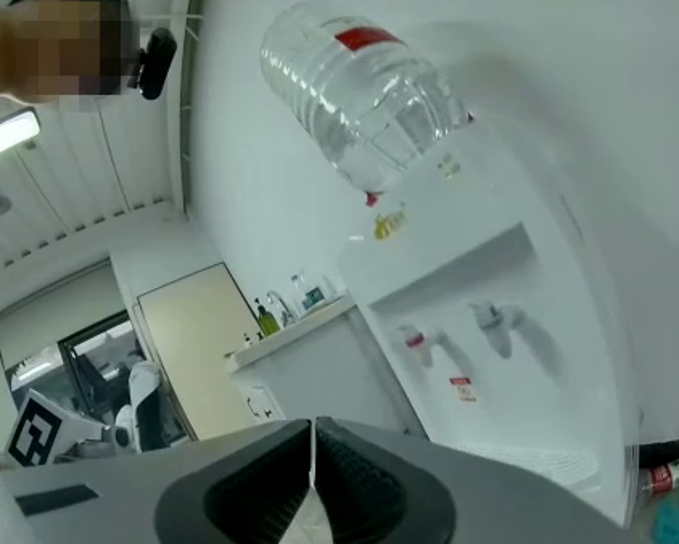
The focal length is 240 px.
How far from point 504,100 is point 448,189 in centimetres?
38.2

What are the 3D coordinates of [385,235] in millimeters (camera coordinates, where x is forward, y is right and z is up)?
(302, 57, 45)

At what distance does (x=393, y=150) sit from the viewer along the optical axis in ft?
1.099

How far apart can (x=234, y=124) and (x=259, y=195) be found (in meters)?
0.457

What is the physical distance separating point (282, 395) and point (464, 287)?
637 millimetres

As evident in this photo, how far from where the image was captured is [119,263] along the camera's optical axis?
197.6cm

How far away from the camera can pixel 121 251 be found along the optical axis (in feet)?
6.688

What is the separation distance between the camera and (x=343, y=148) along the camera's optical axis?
371 millimetres

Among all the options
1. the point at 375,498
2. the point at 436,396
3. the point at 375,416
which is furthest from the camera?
the point at 375,416

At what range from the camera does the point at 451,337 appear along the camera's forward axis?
1.027 ft

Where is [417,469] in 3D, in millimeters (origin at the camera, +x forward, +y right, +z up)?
(58, 25, -58)

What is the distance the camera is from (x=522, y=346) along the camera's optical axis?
23.8 cm

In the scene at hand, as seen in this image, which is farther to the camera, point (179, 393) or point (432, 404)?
point (179, 393)

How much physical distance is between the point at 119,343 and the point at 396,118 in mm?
3001

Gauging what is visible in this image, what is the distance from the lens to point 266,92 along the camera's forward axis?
914 millimetres

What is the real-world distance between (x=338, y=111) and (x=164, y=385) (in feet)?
7.212

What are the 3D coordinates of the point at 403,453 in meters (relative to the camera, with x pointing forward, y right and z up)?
(0.068, 0.023, -0.060)

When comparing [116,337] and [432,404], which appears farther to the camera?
[116,337]

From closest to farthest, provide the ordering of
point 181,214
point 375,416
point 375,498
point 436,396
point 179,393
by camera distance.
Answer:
point 375,498 < point 436,396 < point 375,416 < point 179,393 < point 181,214

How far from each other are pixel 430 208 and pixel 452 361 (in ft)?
0.713

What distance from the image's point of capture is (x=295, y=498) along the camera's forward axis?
0.255 feet

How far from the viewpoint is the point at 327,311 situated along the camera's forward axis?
34.22 inches

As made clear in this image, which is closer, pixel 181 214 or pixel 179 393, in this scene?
pixel 179 393
